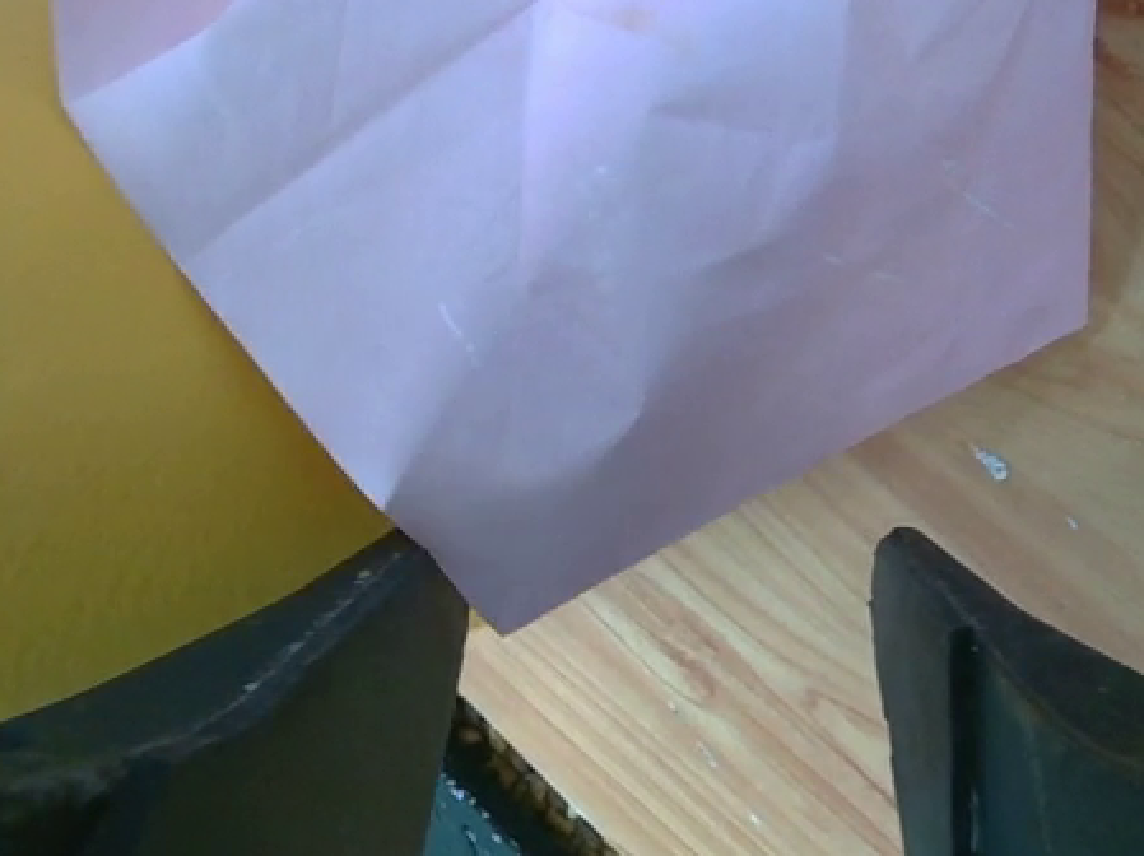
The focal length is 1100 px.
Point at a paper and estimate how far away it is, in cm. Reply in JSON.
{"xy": [574, 92], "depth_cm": 10.6}
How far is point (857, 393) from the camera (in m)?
0.139
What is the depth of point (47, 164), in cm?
11.2
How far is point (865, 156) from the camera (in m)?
0.116
